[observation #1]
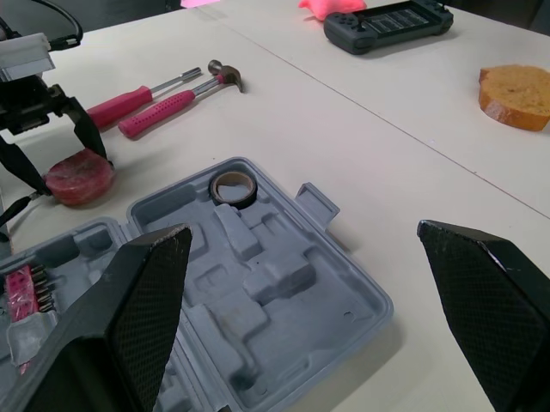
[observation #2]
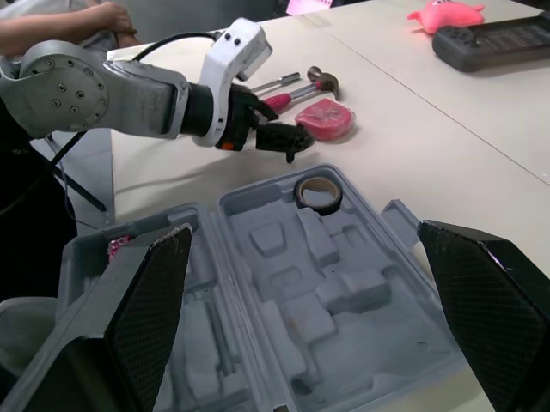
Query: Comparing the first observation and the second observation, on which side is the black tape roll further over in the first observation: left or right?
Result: left
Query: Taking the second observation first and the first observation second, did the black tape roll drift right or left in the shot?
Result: left
